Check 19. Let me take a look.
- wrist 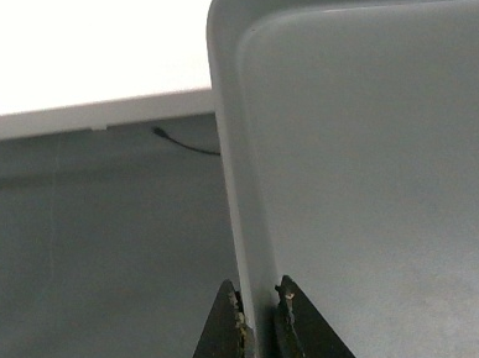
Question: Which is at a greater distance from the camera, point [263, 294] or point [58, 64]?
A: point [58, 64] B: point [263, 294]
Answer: A

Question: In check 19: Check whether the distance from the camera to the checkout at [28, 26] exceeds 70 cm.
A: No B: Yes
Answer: A

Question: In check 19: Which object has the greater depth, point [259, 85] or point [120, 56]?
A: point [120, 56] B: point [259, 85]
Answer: A

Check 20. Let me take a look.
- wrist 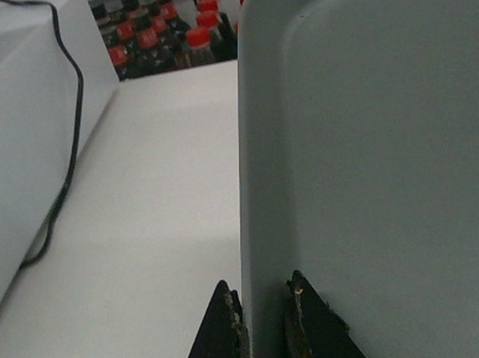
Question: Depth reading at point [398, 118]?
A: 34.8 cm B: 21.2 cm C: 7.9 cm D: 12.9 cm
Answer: D

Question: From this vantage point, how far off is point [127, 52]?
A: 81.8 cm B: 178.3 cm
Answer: A

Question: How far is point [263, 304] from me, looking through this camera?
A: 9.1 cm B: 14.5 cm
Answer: A

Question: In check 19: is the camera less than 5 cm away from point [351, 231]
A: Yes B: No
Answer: B

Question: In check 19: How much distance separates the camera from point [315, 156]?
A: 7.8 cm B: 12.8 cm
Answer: B

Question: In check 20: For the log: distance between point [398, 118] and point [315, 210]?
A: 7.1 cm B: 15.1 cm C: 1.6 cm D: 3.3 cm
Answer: D

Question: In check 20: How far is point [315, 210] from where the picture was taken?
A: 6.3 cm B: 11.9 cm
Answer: B

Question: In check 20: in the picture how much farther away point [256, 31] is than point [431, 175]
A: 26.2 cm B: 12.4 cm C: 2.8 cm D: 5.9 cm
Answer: C

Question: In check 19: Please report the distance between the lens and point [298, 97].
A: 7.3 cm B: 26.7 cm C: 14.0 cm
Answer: C

